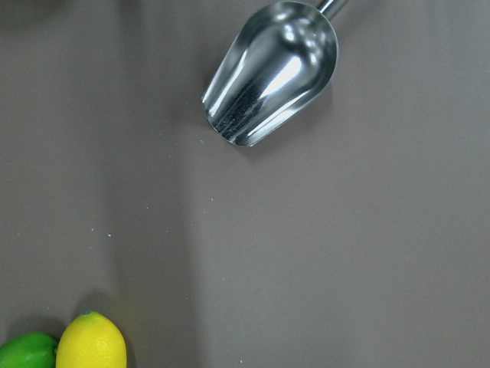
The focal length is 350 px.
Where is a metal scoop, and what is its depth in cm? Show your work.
Pixel: (278, 64)
Edge pixels: (237, 36), (318, 92)
Size in pixels = sqrt((318 - 237)^2 + (92 - 36)^2) = 98 px
Real size ≈ 9.6 cm
Depth = focal length * real size / size in pixels = 350 * 9.6 / 98 = 34.3 cm
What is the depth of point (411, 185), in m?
0.383
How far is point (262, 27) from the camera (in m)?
0.347
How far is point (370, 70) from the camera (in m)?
0.377
